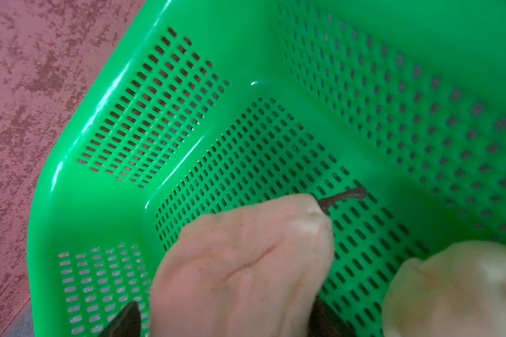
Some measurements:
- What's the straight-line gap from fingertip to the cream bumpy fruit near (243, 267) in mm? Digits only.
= 25
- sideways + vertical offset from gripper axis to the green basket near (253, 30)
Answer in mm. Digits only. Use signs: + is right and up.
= 25, 101
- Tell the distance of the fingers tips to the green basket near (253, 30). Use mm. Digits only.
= 171
